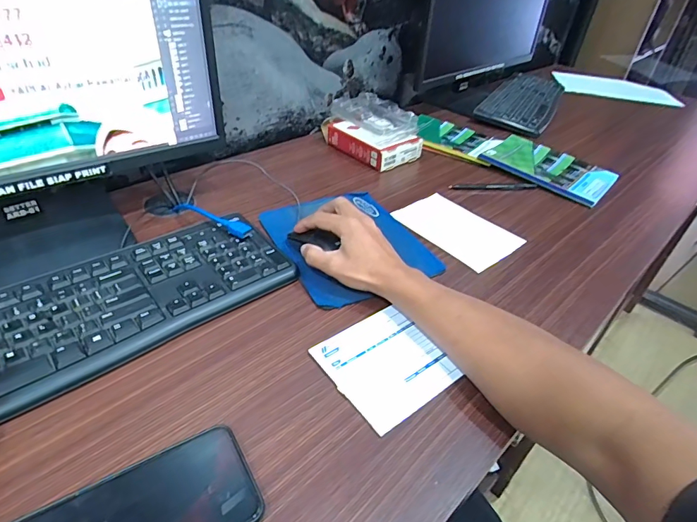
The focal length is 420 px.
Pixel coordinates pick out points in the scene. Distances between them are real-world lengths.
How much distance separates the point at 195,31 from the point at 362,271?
349 millimetres

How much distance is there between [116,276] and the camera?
45.0cm

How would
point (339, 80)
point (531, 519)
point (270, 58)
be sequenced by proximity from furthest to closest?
1. point (531, 519)
2. point (339, 80)
3. point (270, 58)

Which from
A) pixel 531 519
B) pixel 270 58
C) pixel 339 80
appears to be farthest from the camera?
pixel 531 519

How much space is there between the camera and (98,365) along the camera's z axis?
0.38 m

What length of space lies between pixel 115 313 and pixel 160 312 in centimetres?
4.1

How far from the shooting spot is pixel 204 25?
505mm

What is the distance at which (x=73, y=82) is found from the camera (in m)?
0.45

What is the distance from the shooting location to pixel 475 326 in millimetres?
382

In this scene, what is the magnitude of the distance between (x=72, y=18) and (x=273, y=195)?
310mm

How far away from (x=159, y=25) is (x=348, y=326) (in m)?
0.40

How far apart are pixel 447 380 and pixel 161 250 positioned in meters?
0.34

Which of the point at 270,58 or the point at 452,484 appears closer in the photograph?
the point at 452,484

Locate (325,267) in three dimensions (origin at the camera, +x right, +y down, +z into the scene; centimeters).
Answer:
(-2.5, 0.7, 45.9)

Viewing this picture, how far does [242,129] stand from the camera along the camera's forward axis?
76.4 cm

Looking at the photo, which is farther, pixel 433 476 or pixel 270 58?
pixel 270 58

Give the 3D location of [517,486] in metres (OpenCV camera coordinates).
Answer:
(0.422, 0.563, 1.059)

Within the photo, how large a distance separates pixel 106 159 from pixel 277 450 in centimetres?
39.6

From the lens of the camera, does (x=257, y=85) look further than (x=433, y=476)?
Yes

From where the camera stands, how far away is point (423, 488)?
1.052ft

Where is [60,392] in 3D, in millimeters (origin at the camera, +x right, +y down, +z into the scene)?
(-245, 112, 360)

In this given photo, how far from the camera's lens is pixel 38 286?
0.43 m

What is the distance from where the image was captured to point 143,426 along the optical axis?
1.134 feet
